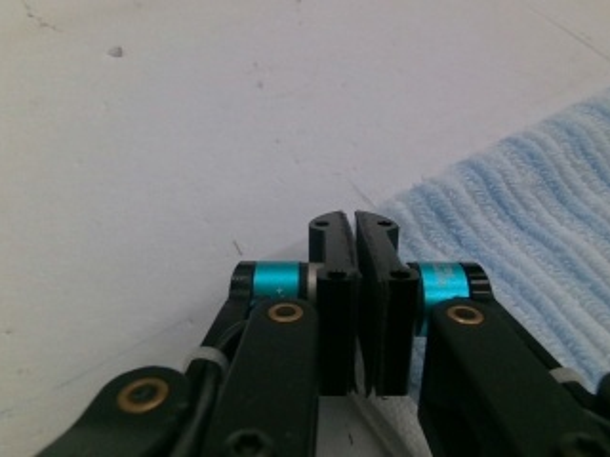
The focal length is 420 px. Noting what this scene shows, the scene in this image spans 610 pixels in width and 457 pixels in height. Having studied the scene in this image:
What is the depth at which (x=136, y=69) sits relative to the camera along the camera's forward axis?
0.160 meters

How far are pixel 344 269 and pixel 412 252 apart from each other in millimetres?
36

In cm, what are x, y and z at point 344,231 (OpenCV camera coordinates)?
(0.9, 0.1, 9.7)

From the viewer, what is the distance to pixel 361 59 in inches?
6.77

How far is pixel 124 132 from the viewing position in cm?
14.2

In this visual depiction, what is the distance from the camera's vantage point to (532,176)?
0.433ft

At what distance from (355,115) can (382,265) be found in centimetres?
8.9

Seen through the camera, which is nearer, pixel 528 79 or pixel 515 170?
pixel 515 170

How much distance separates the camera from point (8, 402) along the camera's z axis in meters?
0.095

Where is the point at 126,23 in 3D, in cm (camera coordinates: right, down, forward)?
(-7.6, -8.7, 17.5)

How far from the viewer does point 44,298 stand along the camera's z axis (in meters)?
0.108

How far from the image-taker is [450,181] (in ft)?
0.414

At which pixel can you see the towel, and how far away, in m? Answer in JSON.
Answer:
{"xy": [572, 237], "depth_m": 0.119}

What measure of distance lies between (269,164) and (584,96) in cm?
13.6

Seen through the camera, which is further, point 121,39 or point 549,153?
point 121,39

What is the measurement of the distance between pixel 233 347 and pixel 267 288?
0.049 ft

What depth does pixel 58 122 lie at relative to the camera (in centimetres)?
14.2
